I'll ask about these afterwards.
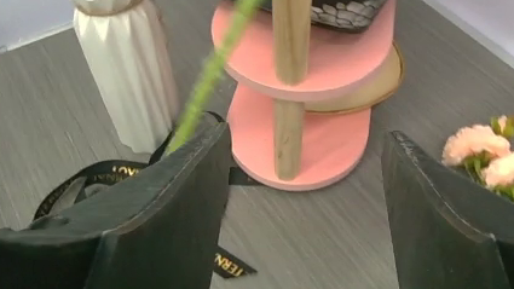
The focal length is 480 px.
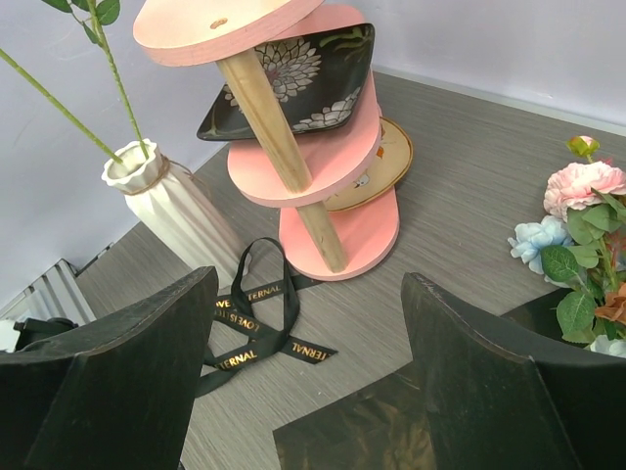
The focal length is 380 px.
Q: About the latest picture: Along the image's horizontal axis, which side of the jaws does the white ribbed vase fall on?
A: left
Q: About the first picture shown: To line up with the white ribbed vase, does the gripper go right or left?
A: left
